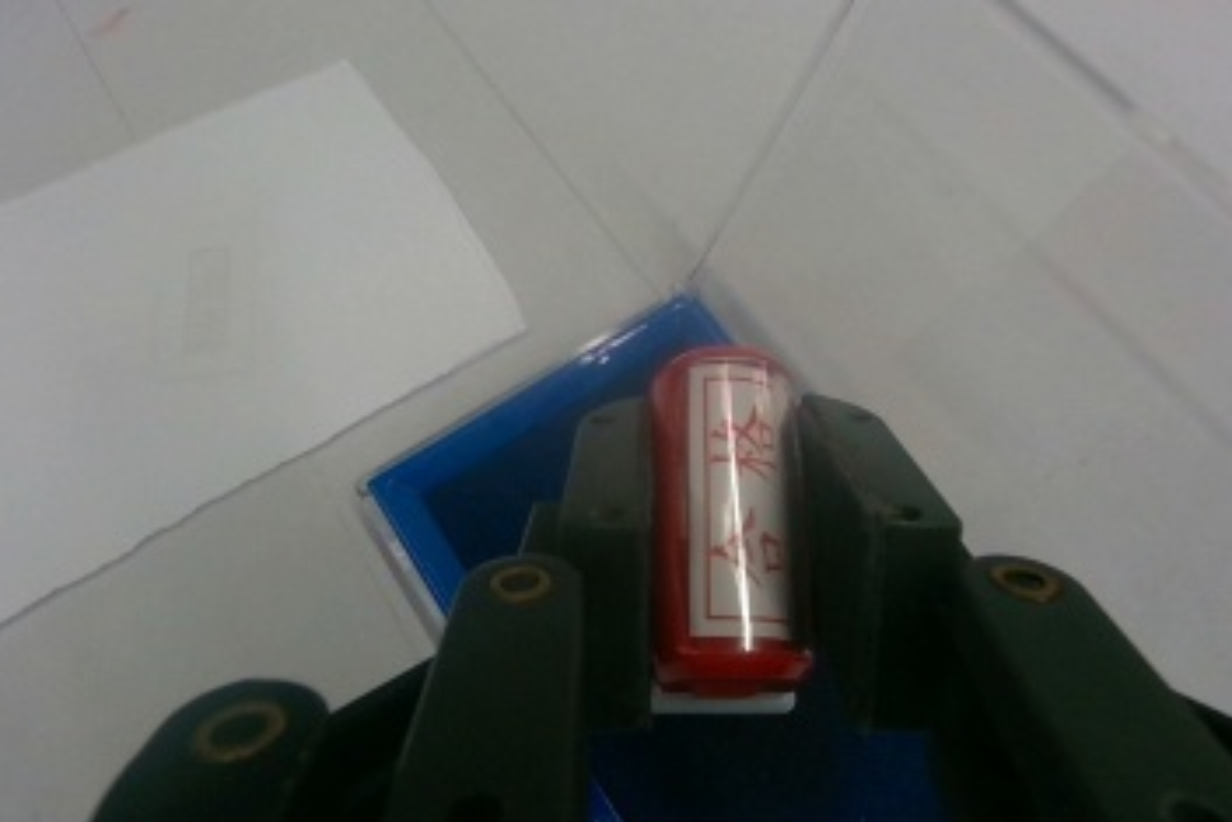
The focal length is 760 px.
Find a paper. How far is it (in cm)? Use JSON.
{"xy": [187, 309], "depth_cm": 18.4}
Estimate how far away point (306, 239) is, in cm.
19.4
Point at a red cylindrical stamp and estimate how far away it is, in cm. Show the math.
Location: (722, 397)
Endpoints: (728, 347), (733, 694)
Apparent size = sqrt((733 - 728)^2 + (694 - 347)^2) = 347 px
True size: about 4.5 cm
Depth = focal length * true size / apparent size = 760 * 4.5 / 347 = 9.9 cm
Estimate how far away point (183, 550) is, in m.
0.163
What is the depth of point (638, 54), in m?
0.226
